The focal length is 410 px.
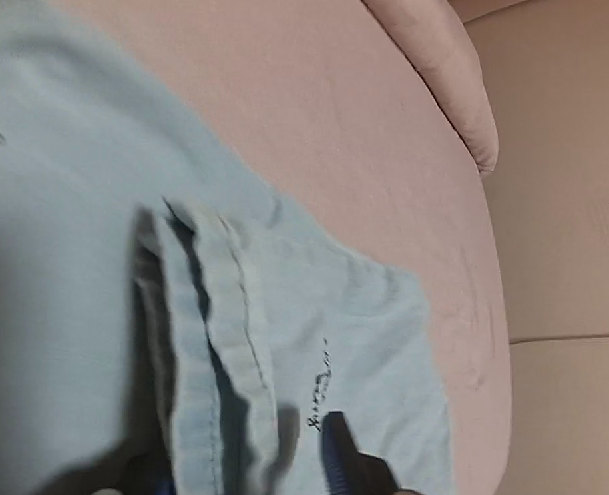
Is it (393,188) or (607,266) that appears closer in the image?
(393,188)

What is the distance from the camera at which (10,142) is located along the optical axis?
3.64 inches

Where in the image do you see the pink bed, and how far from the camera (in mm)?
[262, 51], 224 mm

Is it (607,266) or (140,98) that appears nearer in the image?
(140,98)

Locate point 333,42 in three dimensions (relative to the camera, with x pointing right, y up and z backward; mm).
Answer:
(29, 180, -325)

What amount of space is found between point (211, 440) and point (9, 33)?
0.465 ft

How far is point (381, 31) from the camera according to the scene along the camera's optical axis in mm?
488

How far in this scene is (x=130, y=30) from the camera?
0.14m

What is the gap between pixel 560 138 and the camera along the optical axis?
1.09m

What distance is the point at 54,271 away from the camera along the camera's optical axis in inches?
3.76

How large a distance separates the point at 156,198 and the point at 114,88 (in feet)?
0.14

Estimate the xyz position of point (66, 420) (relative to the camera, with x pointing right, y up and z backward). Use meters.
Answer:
(-0.061, -0.043, -0.085)

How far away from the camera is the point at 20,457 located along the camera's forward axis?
2.86 inches

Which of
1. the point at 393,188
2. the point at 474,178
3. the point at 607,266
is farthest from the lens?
the point at 607,266

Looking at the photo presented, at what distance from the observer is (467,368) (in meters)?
0.43

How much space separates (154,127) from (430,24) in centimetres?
53.7

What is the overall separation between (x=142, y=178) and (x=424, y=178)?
1.218 feet

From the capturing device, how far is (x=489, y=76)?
1300 millimetres
